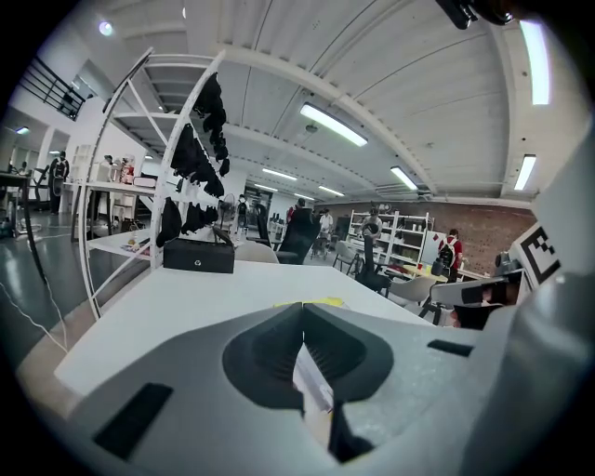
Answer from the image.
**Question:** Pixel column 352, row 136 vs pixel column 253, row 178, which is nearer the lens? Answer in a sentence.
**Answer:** Of pixel column 352, row 136 and pixel column 253, row 178, the one in front from the camera's view is pixel column 352, row 136.

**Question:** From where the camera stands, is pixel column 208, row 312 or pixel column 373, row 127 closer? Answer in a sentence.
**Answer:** Comparing pixel column 208, row 312 and pixel column 373, row 127, the smaller distance from the camera belongs to pixel column 208, row 312.

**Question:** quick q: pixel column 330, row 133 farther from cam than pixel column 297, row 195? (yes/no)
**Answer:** No.

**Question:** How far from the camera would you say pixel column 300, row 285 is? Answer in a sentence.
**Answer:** As far as I can tell, pixel column 300, row 285 is 0.47 metres from the camera.

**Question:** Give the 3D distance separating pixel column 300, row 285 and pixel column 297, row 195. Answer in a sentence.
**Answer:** The real-world distance between pixel column 300, row 285 and pixel column 297, row 195 is approximately 4.52 metres.

